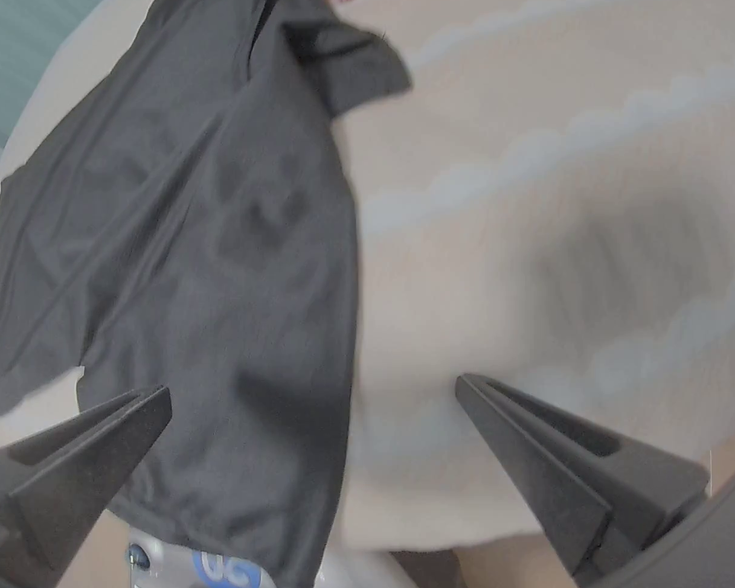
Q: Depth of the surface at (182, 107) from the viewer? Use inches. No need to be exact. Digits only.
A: 6
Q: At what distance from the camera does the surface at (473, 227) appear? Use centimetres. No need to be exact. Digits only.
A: 11
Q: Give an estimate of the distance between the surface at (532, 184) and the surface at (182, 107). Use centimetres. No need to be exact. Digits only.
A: 21
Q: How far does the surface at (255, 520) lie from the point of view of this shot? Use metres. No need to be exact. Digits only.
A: 0.11
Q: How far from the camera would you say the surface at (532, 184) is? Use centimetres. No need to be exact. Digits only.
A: 10
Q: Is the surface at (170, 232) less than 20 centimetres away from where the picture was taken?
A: yes
